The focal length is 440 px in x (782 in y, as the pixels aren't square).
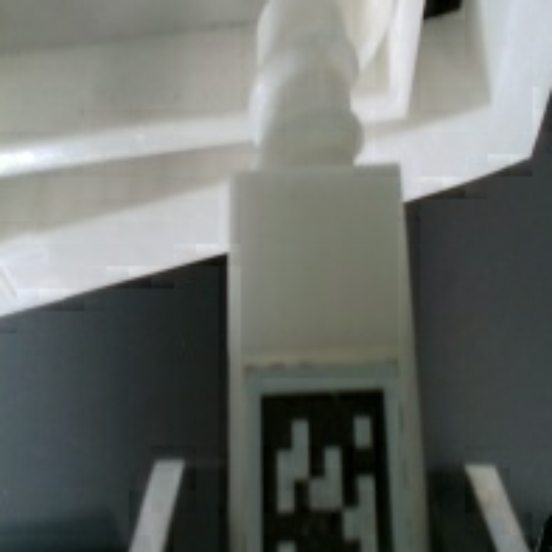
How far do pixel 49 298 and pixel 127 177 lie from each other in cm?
4.1

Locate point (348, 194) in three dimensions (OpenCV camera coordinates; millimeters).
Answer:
(12, -8, 75)

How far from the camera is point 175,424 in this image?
0.277 m

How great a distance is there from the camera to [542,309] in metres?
0.258

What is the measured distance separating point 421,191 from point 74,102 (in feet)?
0.381

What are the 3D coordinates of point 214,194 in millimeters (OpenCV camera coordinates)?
(-21, -15, 148)

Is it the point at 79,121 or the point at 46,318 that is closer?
the point at 79,121

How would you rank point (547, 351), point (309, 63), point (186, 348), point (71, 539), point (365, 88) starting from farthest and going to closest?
point (71, 539) > point (547, 351) > point (186, 348) > point (365, 88) > point (309, 63)

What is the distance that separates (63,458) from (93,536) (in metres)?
0.076

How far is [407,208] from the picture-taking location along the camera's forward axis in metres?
0.206

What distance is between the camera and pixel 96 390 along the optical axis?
0.823 feet

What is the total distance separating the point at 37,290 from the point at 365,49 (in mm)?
122

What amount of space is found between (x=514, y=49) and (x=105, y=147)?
12.5 cm

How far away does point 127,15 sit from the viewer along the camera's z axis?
14.5cm

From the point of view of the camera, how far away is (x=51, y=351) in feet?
0.755

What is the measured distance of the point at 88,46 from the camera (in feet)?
0.481

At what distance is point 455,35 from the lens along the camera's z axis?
0.154 metres

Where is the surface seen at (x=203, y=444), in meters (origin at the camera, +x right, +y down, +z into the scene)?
(-0.048, 0.062, 0.293)

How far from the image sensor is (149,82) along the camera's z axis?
0.141 m

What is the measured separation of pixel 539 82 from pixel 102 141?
0.137 m

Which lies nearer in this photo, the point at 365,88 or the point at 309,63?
the point at 309,63

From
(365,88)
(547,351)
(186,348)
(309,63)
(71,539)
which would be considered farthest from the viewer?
(71,539)

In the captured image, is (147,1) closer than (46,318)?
Yes
